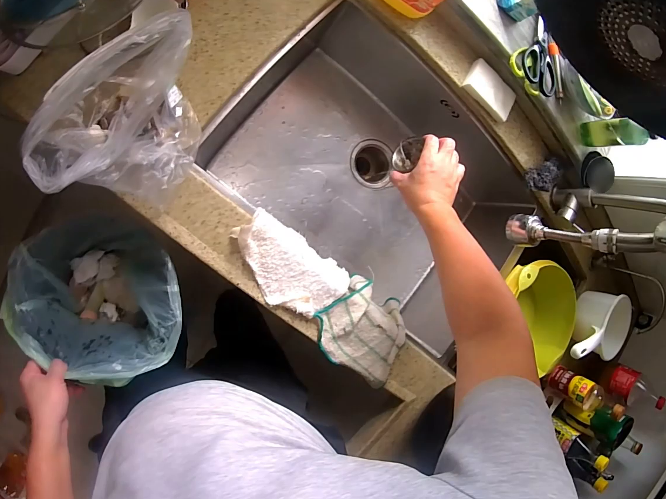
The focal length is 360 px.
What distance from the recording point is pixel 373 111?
75.2cm

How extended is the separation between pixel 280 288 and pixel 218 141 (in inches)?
13.08

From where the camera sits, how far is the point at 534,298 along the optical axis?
0.67m

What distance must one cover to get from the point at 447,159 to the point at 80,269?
66.6 cm

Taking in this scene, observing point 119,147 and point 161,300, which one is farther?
point 161,300

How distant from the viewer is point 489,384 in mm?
299

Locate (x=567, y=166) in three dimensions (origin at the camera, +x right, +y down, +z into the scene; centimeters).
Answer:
(50.6, -18.4, 64.2)

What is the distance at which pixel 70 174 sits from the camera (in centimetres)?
31.1

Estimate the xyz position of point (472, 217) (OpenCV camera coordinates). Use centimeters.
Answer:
(52.9, -12.6, 129.3)

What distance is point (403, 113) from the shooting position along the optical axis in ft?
3.24

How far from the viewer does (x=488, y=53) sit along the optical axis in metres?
0.54

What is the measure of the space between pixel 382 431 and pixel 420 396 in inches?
3.70

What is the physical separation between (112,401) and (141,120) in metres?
0.41

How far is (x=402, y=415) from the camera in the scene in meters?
0.60

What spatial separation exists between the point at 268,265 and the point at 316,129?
1.201 feet

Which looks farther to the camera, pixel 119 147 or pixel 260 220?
pixel 260 220

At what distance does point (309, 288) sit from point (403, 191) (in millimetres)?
212

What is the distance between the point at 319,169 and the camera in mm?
741

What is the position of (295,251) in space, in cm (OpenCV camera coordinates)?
(-5.3, 0.3, 51.0)

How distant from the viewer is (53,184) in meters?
0.29
